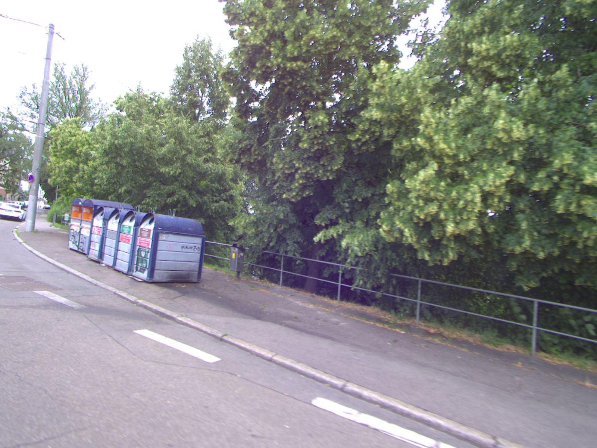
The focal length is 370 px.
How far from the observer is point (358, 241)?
769 centimetres

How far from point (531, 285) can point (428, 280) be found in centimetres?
247

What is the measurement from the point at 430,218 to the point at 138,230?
7.17m

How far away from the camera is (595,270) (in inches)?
239

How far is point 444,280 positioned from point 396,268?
1.00m

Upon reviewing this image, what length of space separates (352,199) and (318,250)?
2.56 metres

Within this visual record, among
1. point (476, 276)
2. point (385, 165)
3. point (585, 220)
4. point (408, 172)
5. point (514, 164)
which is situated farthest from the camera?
point (385, 165)

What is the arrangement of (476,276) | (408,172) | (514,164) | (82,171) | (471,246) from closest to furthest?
1. (514,164)
2. (471,246)
3. (408,172)
4. (476,276)
5. (82,171)

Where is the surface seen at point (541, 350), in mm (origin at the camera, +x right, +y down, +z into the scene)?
(4998, 2504, 7743)

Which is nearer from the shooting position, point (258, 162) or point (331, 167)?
point (331, 167)

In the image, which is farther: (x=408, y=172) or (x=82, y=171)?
(x=82, y=171)

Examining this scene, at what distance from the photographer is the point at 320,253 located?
10347mm

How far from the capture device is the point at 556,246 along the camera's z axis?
6118 millimetres

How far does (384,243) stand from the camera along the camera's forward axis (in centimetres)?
797

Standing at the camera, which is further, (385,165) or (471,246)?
(385,165)

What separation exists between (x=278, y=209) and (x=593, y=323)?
715 centimetres

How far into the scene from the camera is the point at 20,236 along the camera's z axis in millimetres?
17475

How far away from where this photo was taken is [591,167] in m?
5.33

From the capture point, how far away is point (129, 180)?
16165 millimetres

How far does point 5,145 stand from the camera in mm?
71468

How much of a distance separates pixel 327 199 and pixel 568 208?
209 inches

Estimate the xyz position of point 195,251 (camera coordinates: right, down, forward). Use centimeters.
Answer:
(-278, 72, 981)

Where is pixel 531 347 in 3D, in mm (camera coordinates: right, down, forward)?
(4139, 2117, 6696)
